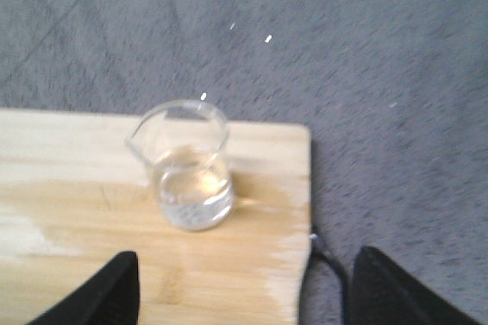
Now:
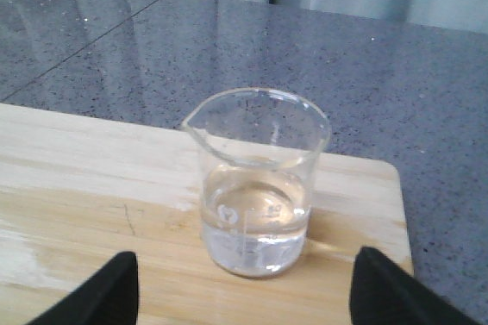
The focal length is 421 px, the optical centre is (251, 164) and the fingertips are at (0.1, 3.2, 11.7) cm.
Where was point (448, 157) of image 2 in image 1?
[359, 109]
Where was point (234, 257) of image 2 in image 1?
[179, 220]
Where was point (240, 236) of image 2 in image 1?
[181, 208]
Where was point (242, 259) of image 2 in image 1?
[185, 221]
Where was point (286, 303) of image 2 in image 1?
[219, 245]
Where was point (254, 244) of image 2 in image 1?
[192, 211]
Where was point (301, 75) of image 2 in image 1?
[243, 40]
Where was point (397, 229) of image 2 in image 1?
[303, 181]
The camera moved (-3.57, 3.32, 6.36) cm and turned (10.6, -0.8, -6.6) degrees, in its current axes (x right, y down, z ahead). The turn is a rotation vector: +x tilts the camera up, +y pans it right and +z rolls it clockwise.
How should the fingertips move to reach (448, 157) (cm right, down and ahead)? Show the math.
In image 1: (359, 109)
Lens distortion: small
With the camera's turn undone = (359, 109) rotated by (-10.6, 0.8, 6.6) degrees = (366, 200)
Shift in x = 366 − 448 = -82 px
Pixels from centre = 366 − 251 = 115 px
Depth = (focal length × move right − pixels from centre × move ahead) ÷ shift = (421 × (-3.57) − 115 × 6.36) ÷ (-82) = (-1502.97 − 731.4) ÷ (-82) = -2234.37 ÷ (-82) = 27.2 cm
Right of the camera = (x − centre x) × depth ÷ focal length = (448 − 251) × 27.2 ÷ 421 = 12.7 cm
Down from the camera = (y − centre y) × depth ÷ focal length = (157 − 164) × 27.2 ÷ 421 = -0.5 cm
From the fingertips = (right, down, depth) − fingertips = (12.7, -0.5, 27.2) − (0.1, 3.2, 11.7) = (12.6, -3.7, 15.5) cm
Between the fingers? no
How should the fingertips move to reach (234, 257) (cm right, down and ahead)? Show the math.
In image 1: (179, 220)
Lens distortion: small
With the camera's turn undone = (179, 220) rotated by (-10.6, 0.8, 6.6) degrees = (171, 293)
Shift in x = 171 − 234 = -63 px
Pixels from centre = 171 − 251 = -80 px
Depth = (focal length × move right − pixels from centre × move ahead) ÷ shift = (421 × (-3.57) − (-80) × 6.36) ÷ (-63) = (-1502.97 − (-508.8)) ÷ (-63) = -994.17 ÷ (-63) = 15.8 cm
Right of the camera = (x − centre x) × depth ÷ focal length = (234 − 251) × 15.8 ÷ 421 = -0.6 cm
Down from the camera = (y − centre y) × depth ÷ focal length = (257 − 164) × 15.8 ÷ 421 = 3.5 cm
From the fingertips = (right, down, depth) − fingertips = (-0.6, 3.5, 15.8) − (0.1, 3.2, 11.7) = (-0.7, 0.3, 4.1) cm
Between the fingers? no
